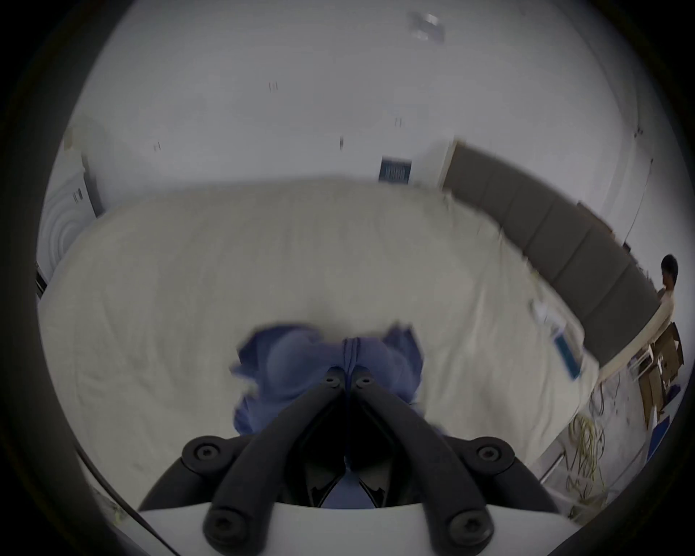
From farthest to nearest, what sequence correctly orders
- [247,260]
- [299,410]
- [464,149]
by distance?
[464,149] → [247,260] → [299,410]

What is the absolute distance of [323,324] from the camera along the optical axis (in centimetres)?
35.9

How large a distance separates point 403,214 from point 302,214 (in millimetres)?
355

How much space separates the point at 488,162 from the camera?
667 mm

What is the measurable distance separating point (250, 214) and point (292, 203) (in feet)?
0.51

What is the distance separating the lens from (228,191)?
0.73 meters

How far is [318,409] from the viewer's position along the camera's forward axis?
69 millimetres

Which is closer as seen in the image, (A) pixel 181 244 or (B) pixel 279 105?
(A) pixel 181 244

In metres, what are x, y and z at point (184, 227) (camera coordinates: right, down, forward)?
(-0.530, -0.168, 0.514)

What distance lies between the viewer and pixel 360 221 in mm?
628

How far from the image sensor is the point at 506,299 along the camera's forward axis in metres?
0.45

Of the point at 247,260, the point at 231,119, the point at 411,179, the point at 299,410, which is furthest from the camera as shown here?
the point at 411,179

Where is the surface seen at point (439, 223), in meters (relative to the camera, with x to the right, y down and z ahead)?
(0.332, -0.203, 0.686)

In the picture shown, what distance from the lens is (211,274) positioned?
0.40m

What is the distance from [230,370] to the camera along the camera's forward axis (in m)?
0.27

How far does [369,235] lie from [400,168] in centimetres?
69.0

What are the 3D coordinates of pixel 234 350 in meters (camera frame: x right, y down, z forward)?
(-0.189, 0.120, 0.295)

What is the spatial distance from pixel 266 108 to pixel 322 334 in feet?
3.22

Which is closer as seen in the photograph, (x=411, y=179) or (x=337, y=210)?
(x=337, y=210)

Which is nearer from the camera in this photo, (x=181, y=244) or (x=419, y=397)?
(x=419, y=397)

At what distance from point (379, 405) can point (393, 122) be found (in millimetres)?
1140

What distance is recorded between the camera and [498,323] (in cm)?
39.6

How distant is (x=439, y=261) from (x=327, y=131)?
798 millimetres
